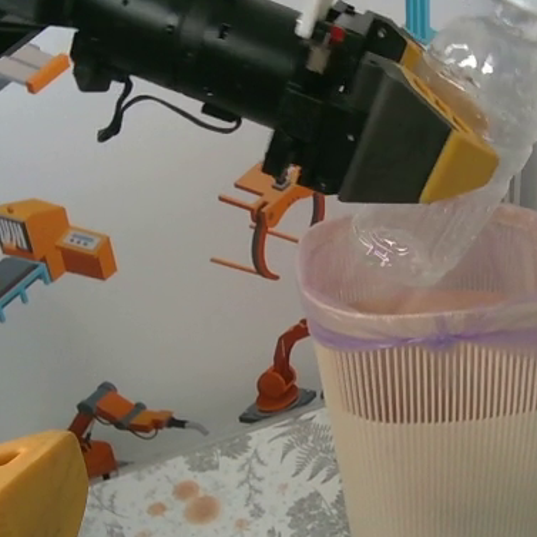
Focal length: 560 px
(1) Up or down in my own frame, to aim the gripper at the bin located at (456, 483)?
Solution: Down
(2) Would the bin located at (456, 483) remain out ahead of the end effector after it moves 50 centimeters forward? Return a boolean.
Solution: False
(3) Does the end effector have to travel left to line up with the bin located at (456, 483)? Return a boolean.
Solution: False
